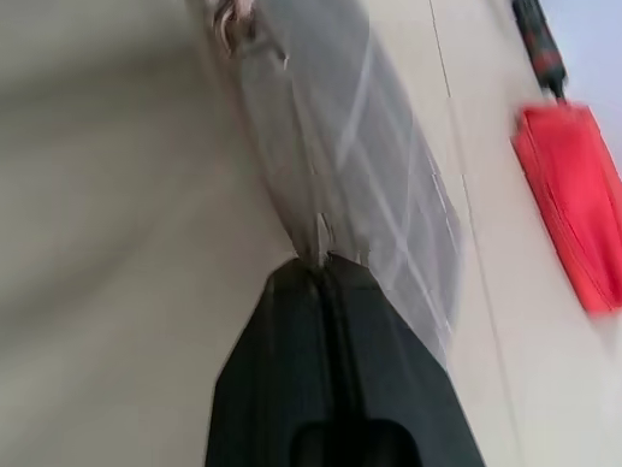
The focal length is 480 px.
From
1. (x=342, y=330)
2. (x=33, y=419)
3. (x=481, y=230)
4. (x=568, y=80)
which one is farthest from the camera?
(x=568, y=80)

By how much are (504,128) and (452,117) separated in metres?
0.12

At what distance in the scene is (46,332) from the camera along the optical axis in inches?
4.17

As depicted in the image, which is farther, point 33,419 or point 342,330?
point 33,419

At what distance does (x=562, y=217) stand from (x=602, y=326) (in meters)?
0.12

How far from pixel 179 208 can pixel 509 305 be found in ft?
0.84

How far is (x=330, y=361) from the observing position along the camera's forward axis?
0.214ft

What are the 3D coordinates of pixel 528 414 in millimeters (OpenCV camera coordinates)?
(129, 107, 287)

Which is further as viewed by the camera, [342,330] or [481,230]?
[481,230]

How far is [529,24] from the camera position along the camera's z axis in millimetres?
670

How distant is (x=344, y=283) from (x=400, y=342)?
13 millimetres

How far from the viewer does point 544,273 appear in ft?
1.33

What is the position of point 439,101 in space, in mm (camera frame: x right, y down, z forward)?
(95, -98, 357)

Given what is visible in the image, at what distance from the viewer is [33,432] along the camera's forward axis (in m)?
0.10

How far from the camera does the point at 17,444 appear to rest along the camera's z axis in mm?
95

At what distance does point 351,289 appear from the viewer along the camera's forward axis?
7.4 cm

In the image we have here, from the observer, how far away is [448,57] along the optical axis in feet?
1.34

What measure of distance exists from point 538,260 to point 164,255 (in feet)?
1.18

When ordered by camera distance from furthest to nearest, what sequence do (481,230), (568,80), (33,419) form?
1. (568,80)
2. (481,230)
3. (33,419)

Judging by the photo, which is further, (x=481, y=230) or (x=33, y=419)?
(x=481, y=230)

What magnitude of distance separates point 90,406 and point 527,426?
25.7cm

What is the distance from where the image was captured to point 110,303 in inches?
4.64

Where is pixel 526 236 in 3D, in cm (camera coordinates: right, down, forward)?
(17.9, 0.2, 40.5)
